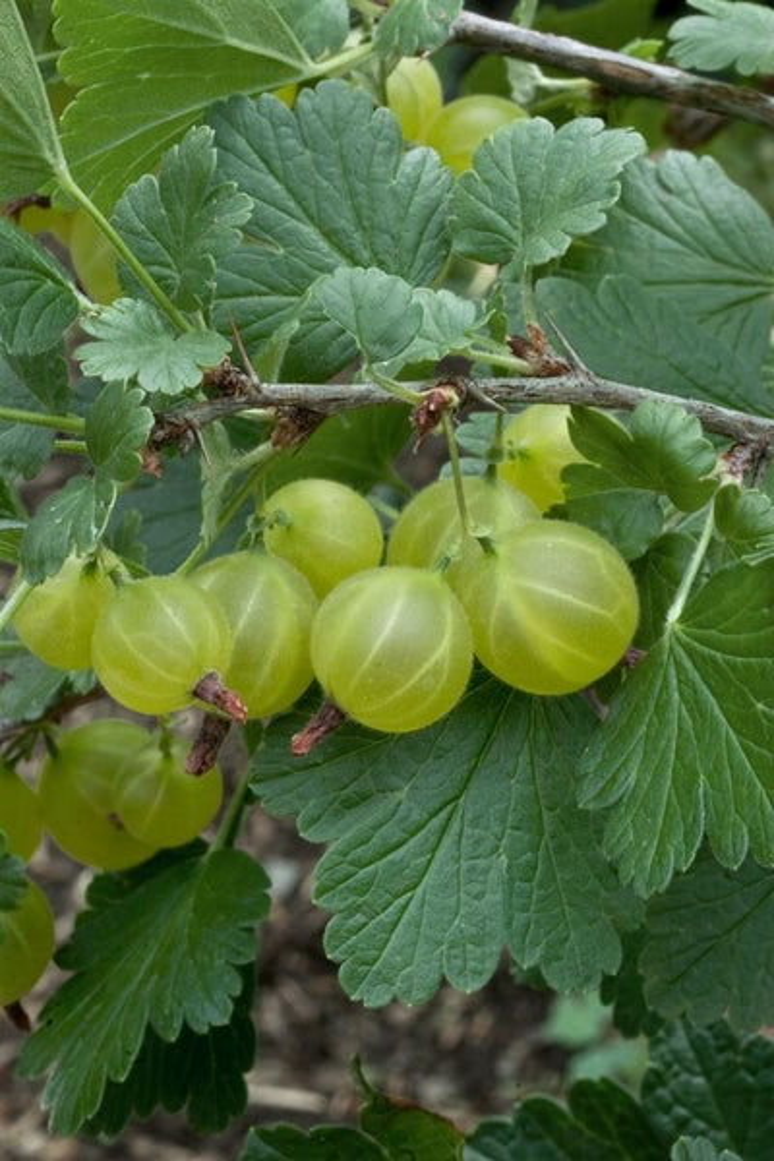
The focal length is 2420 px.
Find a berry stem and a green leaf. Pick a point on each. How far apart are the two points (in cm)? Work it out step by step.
Berry stem: at (455, 473), depth ≈ 24.3 cm
Green leaf: at (453, 846), depth ≈ 25.7 cm
Difference in the image plane ≈ 3.9 cm
Depth difference = 25.7 − 24.3 = 1.4 cm
Straight-line distance = √(difference in the image plane² + depth difference²) = √(3.9² + 1.4²) = 4.1 cm
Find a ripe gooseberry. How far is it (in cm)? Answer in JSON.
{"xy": [550, 606], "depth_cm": 24.1}
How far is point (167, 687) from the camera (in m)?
0.240
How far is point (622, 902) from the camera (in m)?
0.259
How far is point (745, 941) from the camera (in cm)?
28.6
